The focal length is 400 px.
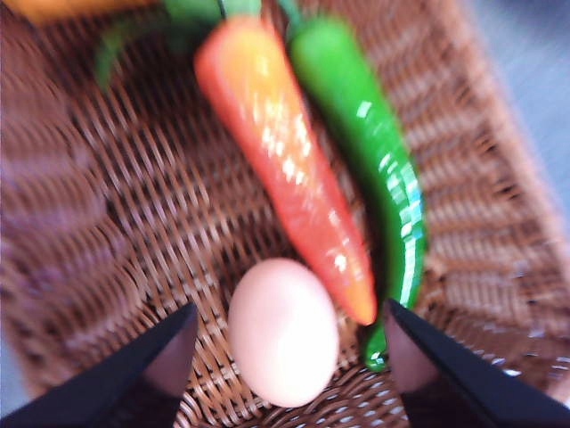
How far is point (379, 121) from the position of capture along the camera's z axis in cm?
17.0

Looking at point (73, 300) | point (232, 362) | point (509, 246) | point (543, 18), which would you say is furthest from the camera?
point (543, 18)

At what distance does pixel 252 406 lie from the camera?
7.58 inches

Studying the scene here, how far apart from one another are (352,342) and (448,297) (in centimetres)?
5.6

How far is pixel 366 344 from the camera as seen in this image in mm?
200

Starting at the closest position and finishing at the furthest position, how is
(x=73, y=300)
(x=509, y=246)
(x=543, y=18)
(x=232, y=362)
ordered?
(x=73, y=300)
(x=509, y=246)
(x=232, y=362)
(x=543, y=18)

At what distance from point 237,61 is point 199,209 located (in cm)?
7.0

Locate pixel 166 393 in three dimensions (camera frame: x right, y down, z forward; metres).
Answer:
(-0.032, 0.044, 0.099)

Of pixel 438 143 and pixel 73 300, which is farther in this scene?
pixel 438 143

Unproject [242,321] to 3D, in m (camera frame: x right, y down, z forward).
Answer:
(-0.021, 0.042, 0.157)

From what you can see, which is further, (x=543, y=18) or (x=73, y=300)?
(x=543, y=18)

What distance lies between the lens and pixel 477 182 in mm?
169

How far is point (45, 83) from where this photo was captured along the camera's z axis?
0.569ft

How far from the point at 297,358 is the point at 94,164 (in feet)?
0.400

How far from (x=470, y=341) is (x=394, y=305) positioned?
9.5 cm

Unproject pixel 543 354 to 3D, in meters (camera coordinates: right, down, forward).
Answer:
(0.102, 0.058, 0.167)

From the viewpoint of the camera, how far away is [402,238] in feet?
0.607

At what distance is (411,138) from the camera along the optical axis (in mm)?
185

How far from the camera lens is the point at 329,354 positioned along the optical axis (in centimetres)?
15.7

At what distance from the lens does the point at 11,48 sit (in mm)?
161

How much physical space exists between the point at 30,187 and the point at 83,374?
0.298 ft

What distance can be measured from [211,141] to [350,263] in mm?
86
